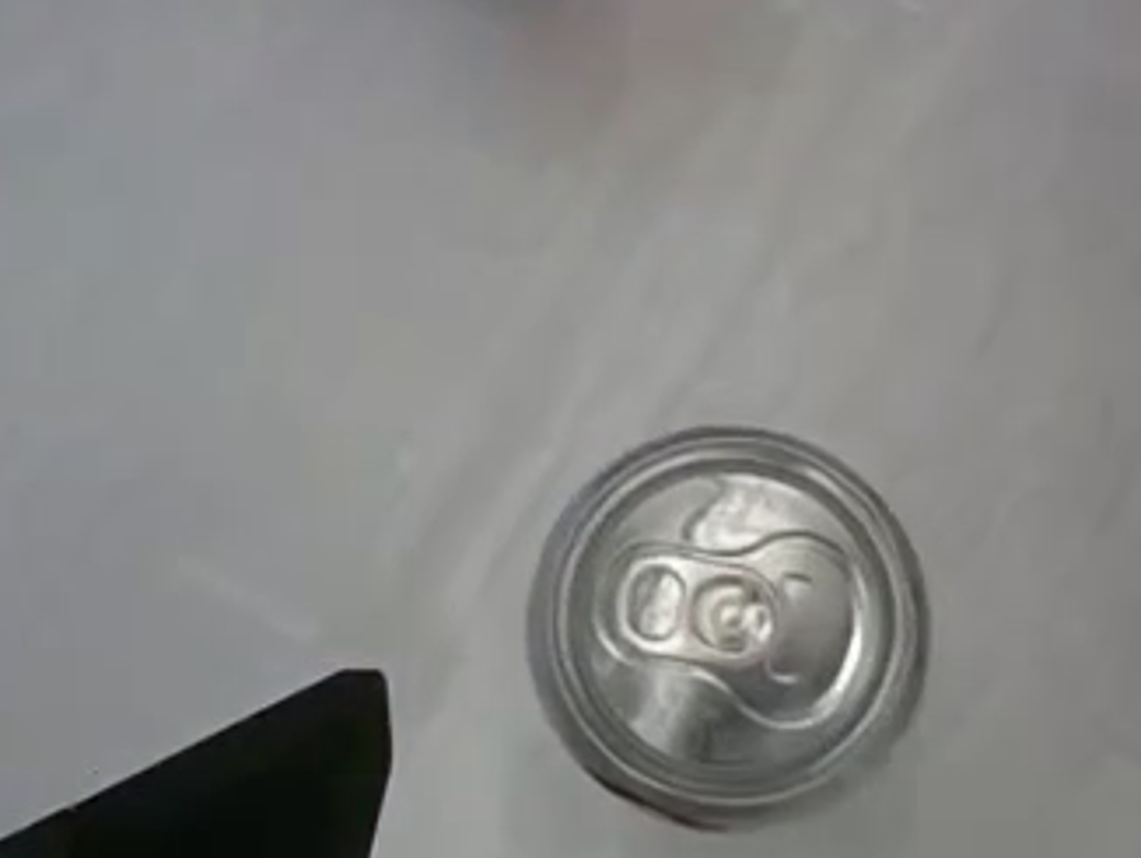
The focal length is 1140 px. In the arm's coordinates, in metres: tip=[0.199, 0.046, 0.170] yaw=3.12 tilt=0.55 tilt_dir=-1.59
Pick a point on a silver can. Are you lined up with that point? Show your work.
Silver can: pixel (722, 618)
Where the gripper would land: (738, 727)
Gap right in the image ~ -0.002 m
Gap up in the image ~ 0.016 m
Image right, in the arm's axes = (cos(yaw), sin(yaw)) = (cos(3.12), sin(3.12)) = (-1.000, 0.022)
Image up, in the arm's axes = (-sin(yaw), cos(yaw)) = (-0.022, -1.000)
Move = gap right * image right + gap up * image up = -0.002 * (-1.000, 0.022) + 0.016 * (-0.022, -1.000) = (0.002, -0.016) m
New position = tip + move = (0.199, 0.046) + (0.002, -0.016) = (0.201, 0.030) m
Distance to move = sqrt(0.002**2 + (-0.016)**2) = 0.016 m
Lined up (within 0.02 m)? 0.016 < 0.02, so yes
